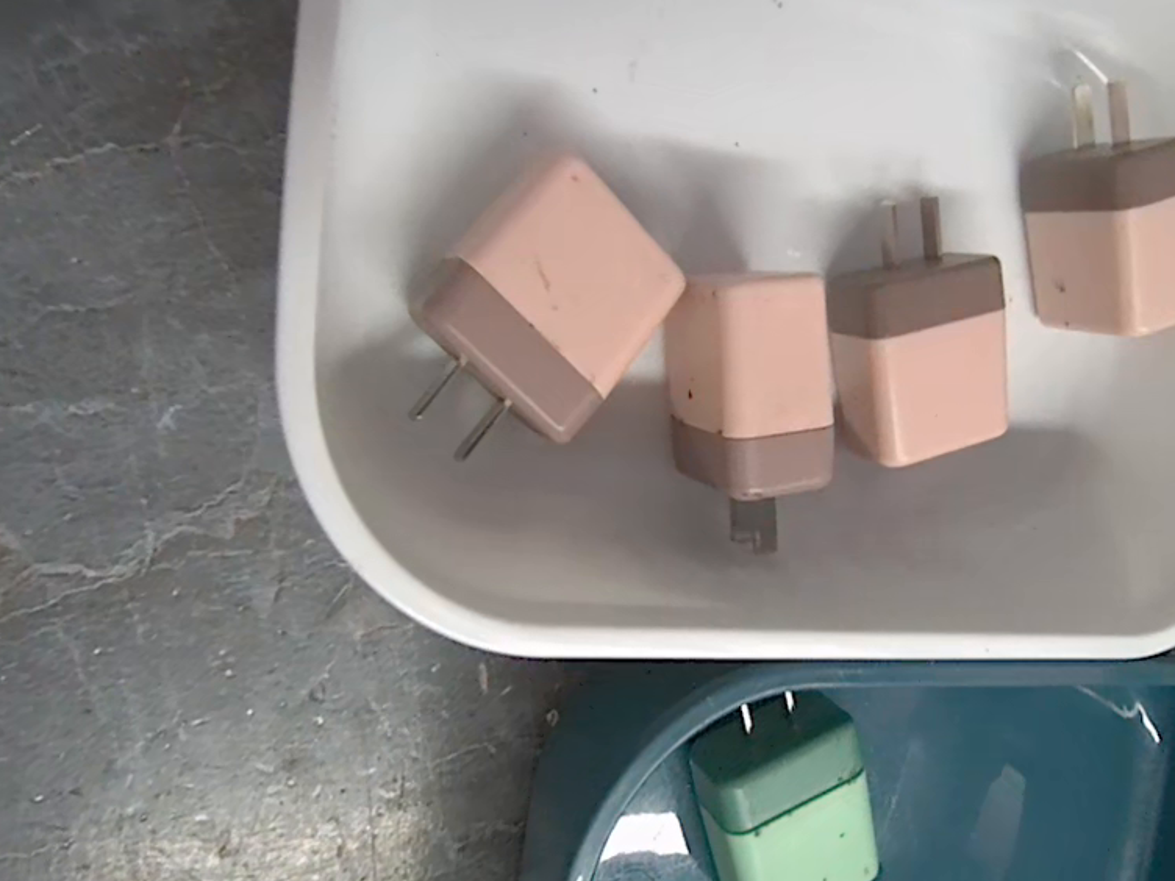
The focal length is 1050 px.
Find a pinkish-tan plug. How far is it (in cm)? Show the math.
Pixel: (552, 296)
Edge pixels: (452, 251), (612, 388)
Size in pixels = sqrt((612 - 452)**2 + (388 - 251)**2) = 211 px
Physical size ~ 4.2 cm
Depth = focal length * physical size / size in pixels = 1050 * 4.2 / 211 = 20.9 cm
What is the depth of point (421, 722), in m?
0.251
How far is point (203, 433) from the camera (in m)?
0.220
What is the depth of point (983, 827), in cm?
33.0
